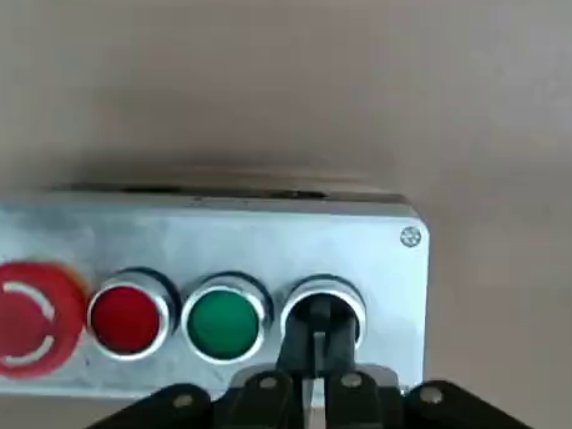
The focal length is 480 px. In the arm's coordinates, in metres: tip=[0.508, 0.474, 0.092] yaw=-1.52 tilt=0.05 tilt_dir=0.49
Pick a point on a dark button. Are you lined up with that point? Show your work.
Dark button: pixel (322, 313)
Spot straight below the gripper: (338, 269)
Gap right in the image ≈ -0.001 m
Gap up in the image ≈ 0.008 m, after correcting for the viewing angle (in raw pixels, the point is below the landing spot)
Image right, in the arm's axes = (cos(yaw), sin(yaw)) = (cos(-1.52), sin(-1.52)) = (0.051, -0.999)
Image up, in the arm's axes = (-sin(yaw), cos(yaw)) = (0.999, 0.051)
Move = gap right × image right + gap up × image up = -0.001 × (0.051, -0.999) + 0.008 × (0.999, 0.051) = (0.008, 0.001) m
Goal = tip + move = (0.508, 0.474) + (0.008, 0.001) = (0.516, 0.475) m
Length of the move = √(0.008² + 0.001²) = 0.008 m
Lined up (within 0.02 m)? 0.008 < 0.02, so yes
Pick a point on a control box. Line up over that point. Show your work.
Control box: pixel (190, 297)
Spot straight below the gripper: (338, 269)
Gap right in the image ≈ -0.044 m
Gap up in the image ≈ 0.012 m, after correcting for the viewing angle (in raw pixels, the point is below the landing spot)
Image right, in the arm's axes = (cos(yaw), sin(yaw)) = (cos(-1.52), sin(-1.52)) = (0.051, -0.999)
Image up, in the arm's axes = (-sin(yaw), cos(yaw)) = (0.999, 0.051)
Move = gap right × image right + gap up × image up = -0.044 × (0.051, -0.999) + 0.012 × (0.999, 0.051) = (0.010, 0.045) m
Goal = tip + move = (0.508, 0.474) + (0.010, 0.045) = (0.518, 0.519) m
Length of the move = √(0.010² + 0.045²) = 0.046 m
Lined up before the move (within 0.02 m)? 0.046 ≥ 0.02, so no
